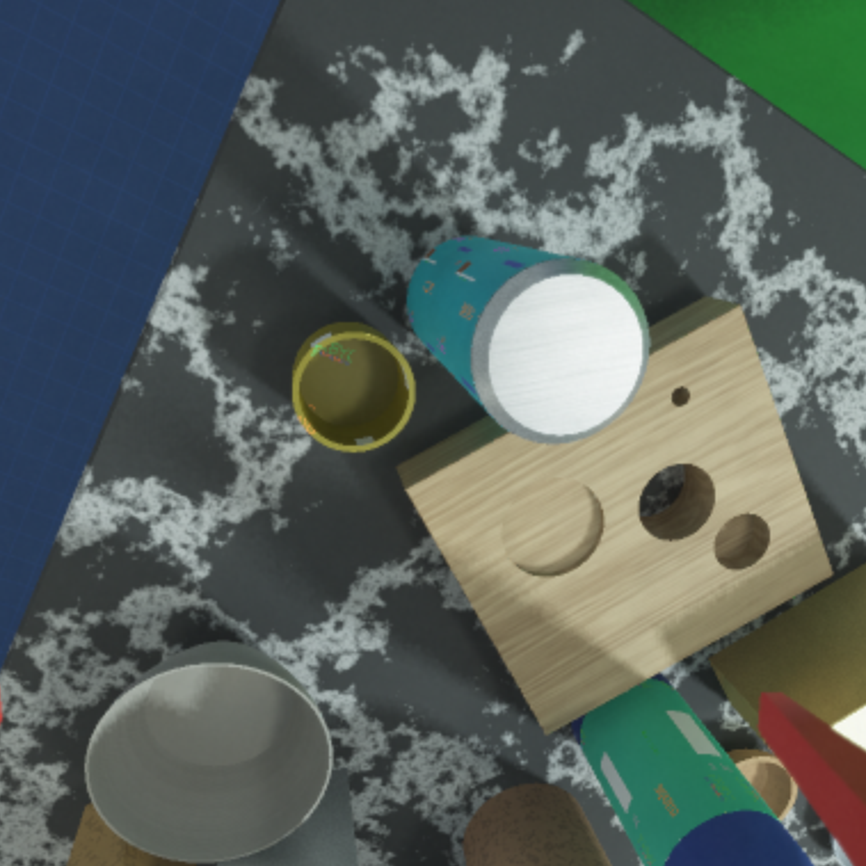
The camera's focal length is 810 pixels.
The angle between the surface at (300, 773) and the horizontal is 70°.
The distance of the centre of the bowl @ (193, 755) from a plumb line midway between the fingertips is 167 millimeters.
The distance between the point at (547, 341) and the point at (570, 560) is 169 millimeters.
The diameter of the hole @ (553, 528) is 48 millimeters.
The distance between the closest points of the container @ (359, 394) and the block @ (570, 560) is 22 millimeters.
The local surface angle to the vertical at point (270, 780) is 23°.
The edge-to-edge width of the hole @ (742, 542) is 29 millimeters.
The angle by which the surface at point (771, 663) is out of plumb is 0°.
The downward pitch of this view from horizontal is 71°.
